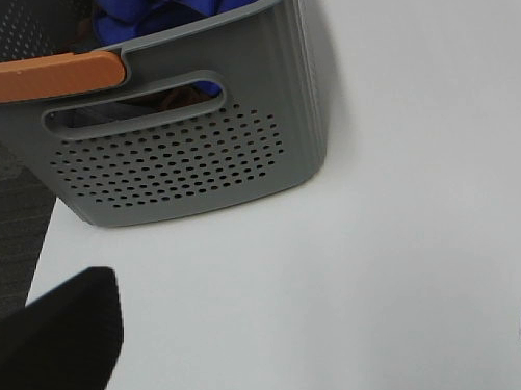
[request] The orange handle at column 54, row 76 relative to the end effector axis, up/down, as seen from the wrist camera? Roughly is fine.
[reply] up 15 mm
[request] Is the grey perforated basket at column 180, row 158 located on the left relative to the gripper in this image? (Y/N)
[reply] Y
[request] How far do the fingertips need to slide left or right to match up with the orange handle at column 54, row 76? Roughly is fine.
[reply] left 153 mm
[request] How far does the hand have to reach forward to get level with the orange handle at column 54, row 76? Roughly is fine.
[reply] 200 mm
